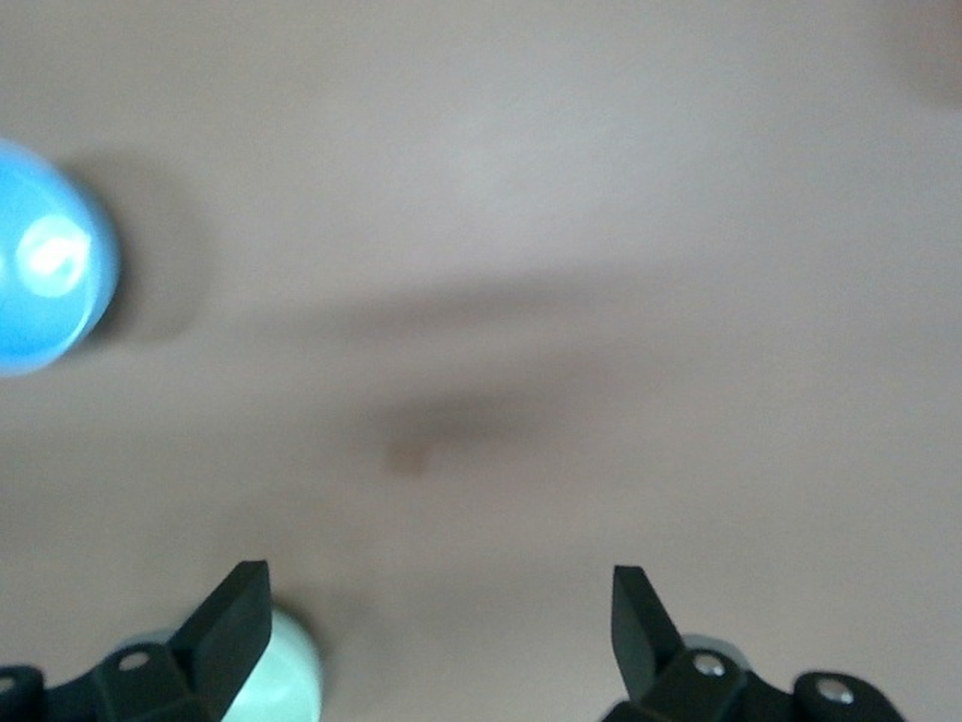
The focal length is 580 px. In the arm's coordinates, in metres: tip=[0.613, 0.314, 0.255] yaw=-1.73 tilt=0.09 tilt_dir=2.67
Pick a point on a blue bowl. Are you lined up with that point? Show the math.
Blue bowl: at (57, 241)
Where the gripper would land: (476, 372)
Offset right in the picture ≈ -0.283 m
Offset up in the picture ≈ 0.095 m
Picture right, in the arm's axes = (cos(yaw), sin(yaw)) = (cos(-1.73), sin(-1.73)) = (-0.159, -0.987)
Picture up, in the arm's axes = (-sin(yaw), cos(yaw)) = (0.987, -0.159)
Move = offset right × picture right + offset up × picture up = -0.283 × (-0.159, -0.987) + 0.095 × (0.987, -0.159) = (0.139, 0.264) m
Target = tip + move = (0.613, 0.314) + (0.139, 0.264) = (0.752, 0.578) m
Length of the move = √(0.139² + 0.264²) = 0.298 m
Lined up (within 0.02 m)? 0.298 ≥ 0.02, so no
